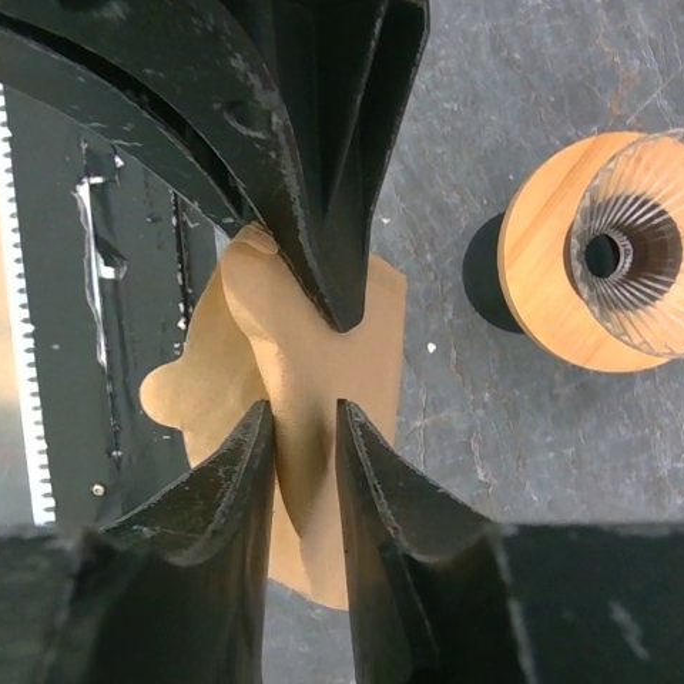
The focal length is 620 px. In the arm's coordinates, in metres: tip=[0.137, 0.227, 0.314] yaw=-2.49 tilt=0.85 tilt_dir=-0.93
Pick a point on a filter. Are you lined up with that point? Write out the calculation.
Filter: at (211, 376)
Where the gripper would land if lowered straight down: (304, 415)
Gap right in the image ≈ -0.019 m
Gap up in the image ≈ 0.011 m
Image right, in the arm's axes = (cos(yaw), sin(yaw)) = (cos(-2.49), sin(-2.49)) = (-0.795, -0.606)
Image up, in the arm's axes = (-sin(yaw), cos(yaw)) = (0.606, -0.795)
Move = gap right * image right + gap up * image up = -0.019 * (-0.795, -0.606) + 0.011 * (0.606, -0.795) = (0.022, 0.003) m
Target = tip + move = (0.137, 0.227) + (0.022, 0.003) = (0.159, 0.230) m
Distance to move = sqrt(0.022^2 + 0.003^2) = 0.022 m
Lined up (within 0.02 m)? 0.022 >= 0.02, so no
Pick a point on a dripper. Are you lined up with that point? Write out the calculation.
Dripper: at (545, 272)
Where the gripper would land if lowered straight down: (304, 415)
Gap right in the image ≈ 0.121 m
Gap up in the image ≈ 0.047 m
Image right, in the arm's axes = (cos(yaw), sin(yaw)) = (cos(-2.49), sin(-2.49)) = (-0.795, -0.606)
Image up, in the arm's axes = (-sin(yaw), cos(yaw)) = (0.606, -0.795)
Move = gap right * image right + gap up * image up = 0.121 * (-0.795, -0.606) + 0.047 * (0.606, -0.795) = (-0.068, -0.111) m
Target = tip + move = (0.137, 0.227) + (-0.068, -0.111) = (0.069, 0.116) m
Distance to move = sqrt((-0.068)^2 + (-0.111)^2) = 0.130 m
Lined up (within 0.02 m)? 0.130 >= 0.02, so no
